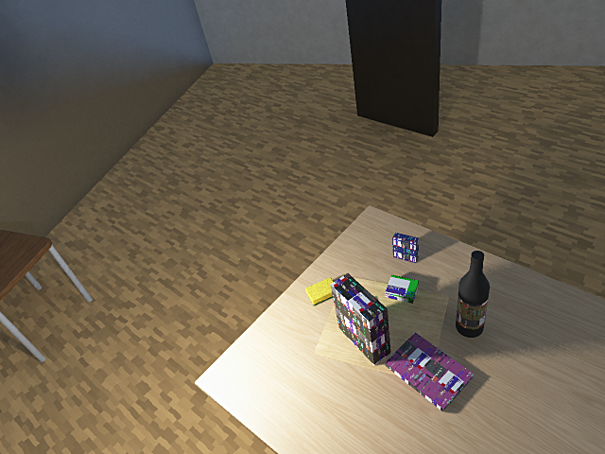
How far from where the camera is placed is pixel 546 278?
57.69 inches

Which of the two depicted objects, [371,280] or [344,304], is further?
[371,280]

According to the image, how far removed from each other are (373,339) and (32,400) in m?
1.836

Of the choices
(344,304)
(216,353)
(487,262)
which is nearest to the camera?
(344,304)

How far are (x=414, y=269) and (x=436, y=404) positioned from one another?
18.28 inches

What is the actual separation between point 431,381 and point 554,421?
29.3 cm

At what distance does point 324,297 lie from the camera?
5.014 ft

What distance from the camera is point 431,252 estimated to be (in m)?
1.616

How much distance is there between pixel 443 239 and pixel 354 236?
0.305 metres

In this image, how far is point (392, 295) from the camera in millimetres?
1490

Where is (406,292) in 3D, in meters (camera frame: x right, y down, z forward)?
(0.314, 0.199, 1.479)

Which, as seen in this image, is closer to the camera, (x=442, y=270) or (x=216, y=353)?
(x=442, y=270)

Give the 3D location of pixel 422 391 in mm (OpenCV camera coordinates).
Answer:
(309, 424, 1262)

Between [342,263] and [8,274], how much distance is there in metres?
1.604

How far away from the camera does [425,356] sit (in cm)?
133.1

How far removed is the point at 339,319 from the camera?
55.22 inches

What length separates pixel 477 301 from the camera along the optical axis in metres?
1.252

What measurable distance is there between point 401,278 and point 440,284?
123 millimetres

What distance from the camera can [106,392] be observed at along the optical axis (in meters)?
2.241

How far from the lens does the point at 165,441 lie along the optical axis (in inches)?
79.76

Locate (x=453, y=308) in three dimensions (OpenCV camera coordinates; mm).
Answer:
(446, 242, 1444)

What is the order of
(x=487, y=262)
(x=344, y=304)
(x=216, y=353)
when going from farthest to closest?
(x=216, y=353)
(x=487, y=262)
(x=344, y=304)
